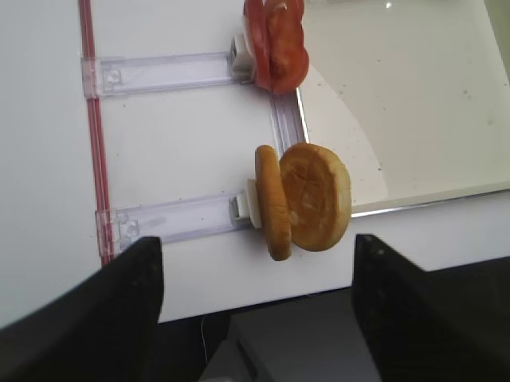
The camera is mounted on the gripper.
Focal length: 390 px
the bun halves @ (307, 199) left/right of gripper: Right
axial distance tip to the bun halves @ (307, 199): 179 mm
